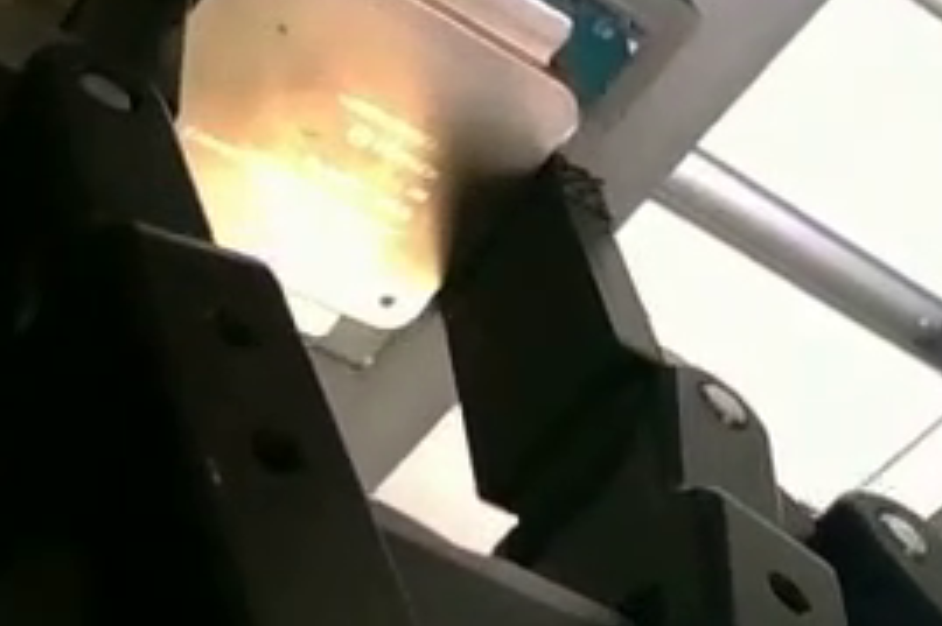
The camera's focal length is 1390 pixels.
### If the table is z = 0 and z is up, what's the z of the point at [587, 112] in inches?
0.7

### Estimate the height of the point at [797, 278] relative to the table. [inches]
0.0

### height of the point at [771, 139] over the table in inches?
0.0

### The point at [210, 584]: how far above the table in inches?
3.9

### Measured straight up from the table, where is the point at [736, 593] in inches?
3.5

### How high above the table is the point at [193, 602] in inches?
3.9

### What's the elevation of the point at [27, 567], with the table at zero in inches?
3.7

